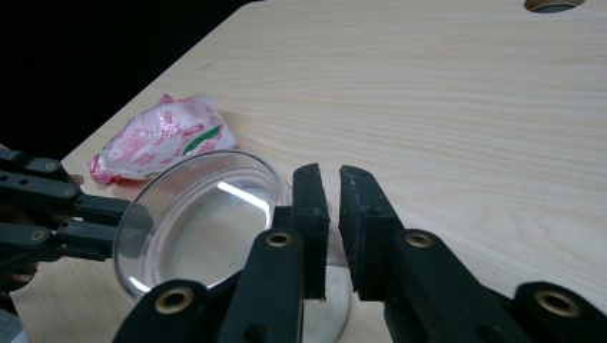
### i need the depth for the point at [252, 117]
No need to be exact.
Somewhere near 0.36 metres.

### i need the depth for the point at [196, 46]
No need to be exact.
Somewhere near 0.60 metres.

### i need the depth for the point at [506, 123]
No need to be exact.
Somewhere near 0.24 metres.

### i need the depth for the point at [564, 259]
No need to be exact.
Somewhere near 0.17 metres.

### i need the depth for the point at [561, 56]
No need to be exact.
Somewhere near 0.26 metres.

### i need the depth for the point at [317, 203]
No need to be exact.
Somewhere near 0.08 metres.

